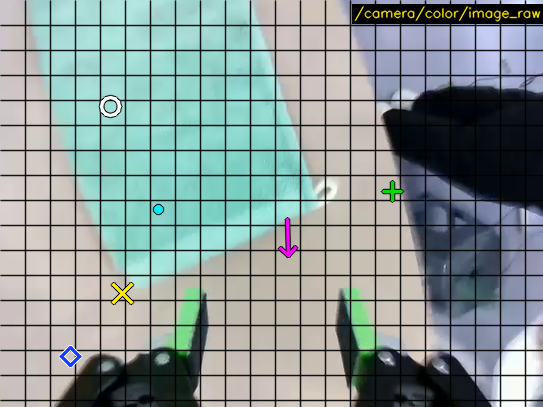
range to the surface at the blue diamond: 280 mm.
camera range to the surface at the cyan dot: 275 mm.
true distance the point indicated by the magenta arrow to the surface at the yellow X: 150 mm.
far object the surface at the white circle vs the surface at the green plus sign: The surface at the green plus sign.
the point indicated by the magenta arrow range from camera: 310 mm.
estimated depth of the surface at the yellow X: 282 mm.
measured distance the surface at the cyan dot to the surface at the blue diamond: 174 mm.
